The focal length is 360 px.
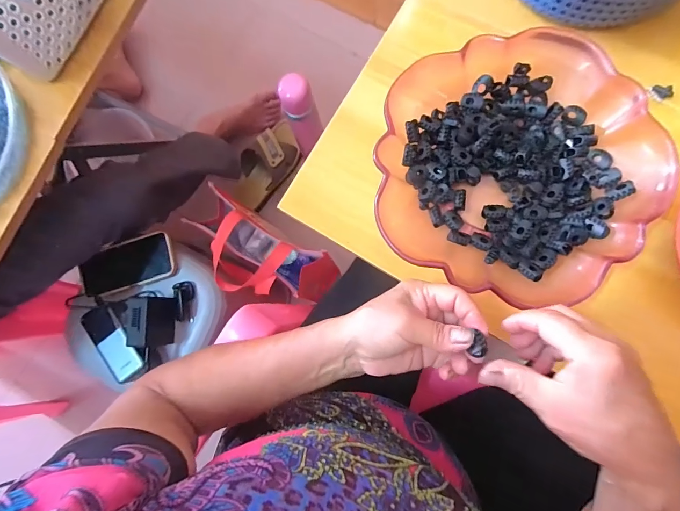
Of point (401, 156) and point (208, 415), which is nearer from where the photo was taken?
point (208, 415)

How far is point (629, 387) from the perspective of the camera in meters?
0.21

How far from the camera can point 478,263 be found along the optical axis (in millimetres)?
349

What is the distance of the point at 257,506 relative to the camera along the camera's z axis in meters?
0.20

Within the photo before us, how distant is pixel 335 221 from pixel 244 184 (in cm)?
51.5

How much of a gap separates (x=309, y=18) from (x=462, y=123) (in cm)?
90.3

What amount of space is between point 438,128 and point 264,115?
2.101 ft

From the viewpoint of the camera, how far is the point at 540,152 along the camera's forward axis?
0.36 metres

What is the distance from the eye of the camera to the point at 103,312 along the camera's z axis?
0.56 metres

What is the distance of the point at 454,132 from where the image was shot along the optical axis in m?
0.37

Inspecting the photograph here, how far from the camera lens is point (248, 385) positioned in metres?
0.31

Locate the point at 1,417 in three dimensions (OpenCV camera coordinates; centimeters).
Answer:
(-72.6, 34.9, 74.9)

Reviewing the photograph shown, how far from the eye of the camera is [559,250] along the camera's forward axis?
0.33 meters

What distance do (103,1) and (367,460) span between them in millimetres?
584

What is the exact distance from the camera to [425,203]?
37.0 cm

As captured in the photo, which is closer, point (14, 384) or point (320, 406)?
point (320, 406)

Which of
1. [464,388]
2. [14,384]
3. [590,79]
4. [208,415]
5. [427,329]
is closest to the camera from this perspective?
[427,329]

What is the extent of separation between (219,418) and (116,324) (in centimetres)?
35.9

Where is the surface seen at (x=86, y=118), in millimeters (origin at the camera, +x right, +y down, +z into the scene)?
(-612, -330, 878)

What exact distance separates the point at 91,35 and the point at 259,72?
0.70 m

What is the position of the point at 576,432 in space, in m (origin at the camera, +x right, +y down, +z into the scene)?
(0.150, 0.112, 0.225)

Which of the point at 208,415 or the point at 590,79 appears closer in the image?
the point at 208,415

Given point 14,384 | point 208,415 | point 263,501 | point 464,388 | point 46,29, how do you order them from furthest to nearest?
1. point 14,384
2. point 464,388
3. point 46,29
4. point 208,415
5. point 263,501
